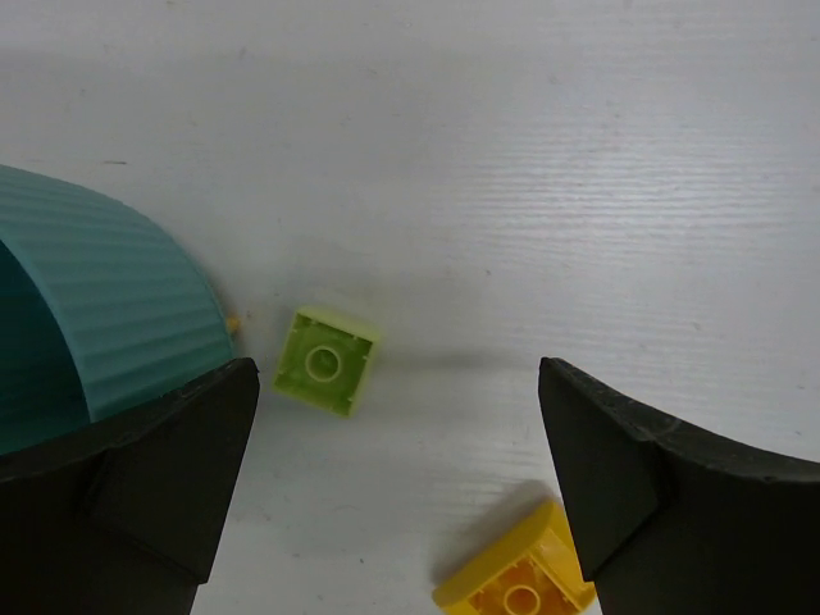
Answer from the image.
Q: Was the camera aimed too far right to have the teal dish seen at (101, 308) centred?
A: Yes.
Q: Moving the yellow brick seen at (520, 583) only sideways to close the gap with the small lime green brick seen at (327, 361), does it go left or right?
A: Left.
Q: Suppose the teal dish seen at (101, 308) and a cup placed at the exact middle of the image trade positions. Which way does the teal dish seen at (101, 308) travel, right or left?
A: Right.
Q: From the camera's view, a person staring at the small lime green brick seen at (327, 361) hears 'look at the yellow brick seen at (520, 583)'. Which way do they turn, right or left?
A: Right.
